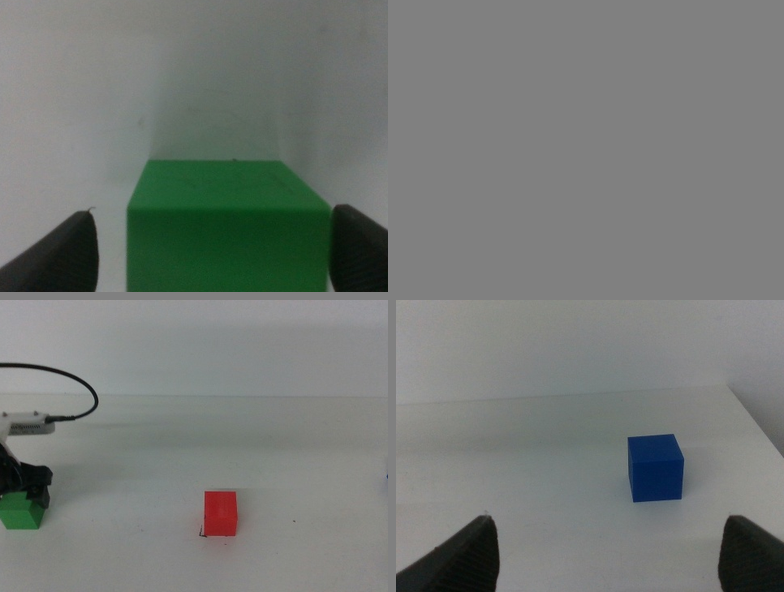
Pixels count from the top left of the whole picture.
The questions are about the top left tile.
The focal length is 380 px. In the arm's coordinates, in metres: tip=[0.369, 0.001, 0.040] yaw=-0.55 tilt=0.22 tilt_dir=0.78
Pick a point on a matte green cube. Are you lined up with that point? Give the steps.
Matte green cube: at (226, 225)
Spot straight below the gripper: (215, 233)
Error right in the image ~ 0.002 m
Error up in the image ~ 0.012 m
Image right, in the arm's axes = (cos(yaw), sin(yaw)) = (cos(-0.55), sin(-0.55)) = (0.853, -0.523)
Image up, in the arm's axes = (-sin(yaw), cos(yaw)) = (0.523, 0.853)
Move = error right * image right + error up * image up = 0.002 * (0.853, -0.523) + 0.012 * (0.523, 0.853) = (0.008, 0.009) m
New position = tip + move = (0.369, 0.001) + (0.008, 0.009) = (0.377, 0.010) m
Length of the move = sqrt(0.008**2 + 0.009**2) = 0.012 m
Lined up (within 0.02 m)? 0.012 < 0.02, so yes
